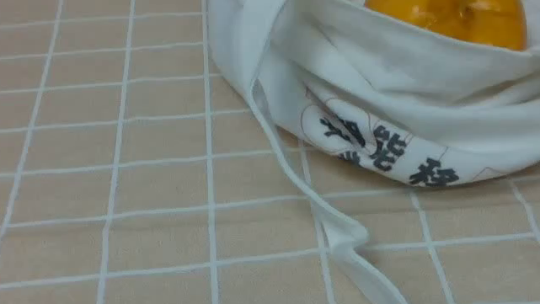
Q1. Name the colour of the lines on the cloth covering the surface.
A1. The lines on the cloth are white.

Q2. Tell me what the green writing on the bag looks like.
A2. The writing on the bag isn't green; it's bold, dark characters.

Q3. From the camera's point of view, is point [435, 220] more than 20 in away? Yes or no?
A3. no

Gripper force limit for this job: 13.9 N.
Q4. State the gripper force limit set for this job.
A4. The gripper force limit is 13.9 N.

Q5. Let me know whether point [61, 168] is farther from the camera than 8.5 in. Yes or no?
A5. yes

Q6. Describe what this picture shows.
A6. A white fabric bag with dark printed characters and a loose strap lies on a checked cloth, with a shiny orange-yellow object at its opening.

